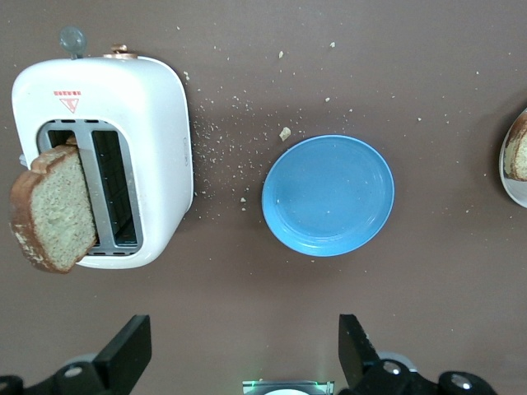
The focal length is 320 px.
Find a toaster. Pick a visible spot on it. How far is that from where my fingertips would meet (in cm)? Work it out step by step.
Where the fingertips would meet: pixel (246, 321), depth ~ 16.4 cm
Toaster: pixel (119, 100), depth ~ 28.7 cm
Forward = object depth - fingertip depth = 28.7 - 16.4 = 12.3 cm
Right of the fingertips ~ -12.2 cm
Down from the fingertips ~ -15.3 cm
Straight-line distance = sqrt(forward**2 + right**2 + down**2) = sqrt(12.3**2 + (-12.2)**2 + (-15.3)**2) = 23.1 cm
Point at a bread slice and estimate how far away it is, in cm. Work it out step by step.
Position in the image: (52, 216)
Edge pixels: (38, 157), (62, 272)
Size in pixels = sqrt((62 - 38)**2 + (272 - 157)**2) = 117 px
True size ~ 10.7 cm
Distance = focal length * true size / size in pixels = 320 * 10.7 / 117 = 29.3 cm
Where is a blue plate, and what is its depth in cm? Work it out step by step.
Position in the image: (328, 193)
Edge pixels: (282, 241), (374, 149)
Size in pixels = sqrt((374 - 282)**2 + (241 - 149)**2) = 130 px
True size ~ 19.6 cm
Distance = focal length * true size / size in pixels = 320 * 19.6 / 130 = 48.2 cm
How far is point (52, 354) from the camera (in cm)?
63.9
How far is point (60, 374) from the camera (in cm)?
10.2
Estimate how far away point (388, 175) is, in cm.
46.5
